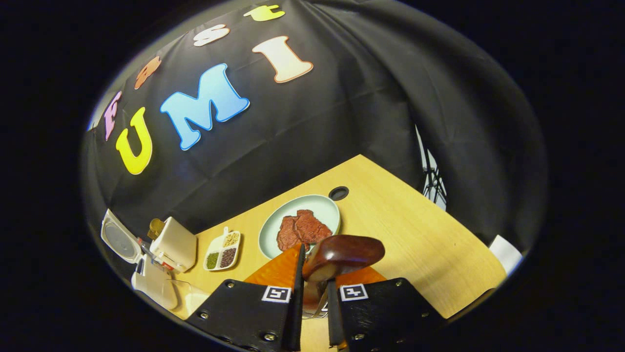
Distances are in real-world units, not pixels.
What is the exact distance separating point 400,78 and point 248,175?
0.684 meters

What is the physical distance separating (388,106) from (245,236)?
70.9 centimetres

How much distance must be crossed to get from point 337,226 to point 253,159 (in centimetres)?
42.6

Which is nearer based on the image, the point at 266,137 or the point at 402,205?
the point at 402,205

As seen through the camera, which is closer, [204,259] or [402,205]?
[402,205]

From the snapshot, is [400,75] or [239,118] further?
[239,118]

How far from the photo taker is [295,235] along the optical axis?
1.000 feet

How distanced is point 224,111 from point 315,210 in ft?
1.633

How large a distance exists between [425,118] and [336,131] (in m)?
0.335

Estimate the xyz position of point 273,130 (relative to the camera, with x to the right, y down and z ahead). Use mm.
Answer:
(-143, -198, 525)

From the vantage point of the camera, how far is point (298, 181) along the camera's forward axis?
62.6 cm

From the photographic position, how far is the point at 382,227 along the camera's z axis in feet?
0.843

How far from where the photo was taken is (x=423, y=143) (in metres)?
0.501

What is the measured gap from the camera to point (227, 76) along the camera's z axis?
1.297 ft

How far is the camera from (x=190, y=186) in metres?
0.521

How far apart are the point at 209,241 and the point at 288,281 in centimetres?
56.3

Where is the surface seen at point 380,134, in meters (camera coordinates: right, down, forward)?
(0.264, -0.201, 0.563)

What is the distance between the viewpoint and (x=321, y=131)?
556 mm

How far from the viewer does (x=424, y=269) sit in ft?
0.494

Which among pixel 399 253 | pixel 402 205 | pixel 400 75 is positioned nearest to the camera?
pixel 399 253

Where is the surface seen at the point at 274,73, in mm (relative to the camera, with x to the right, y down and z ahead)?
(-142, -434, 434)

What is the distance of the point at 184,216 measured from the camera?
0.553 m

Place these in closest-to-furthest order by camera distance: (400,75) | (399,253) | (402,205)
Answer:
(399,253), (402,205), (400,75)
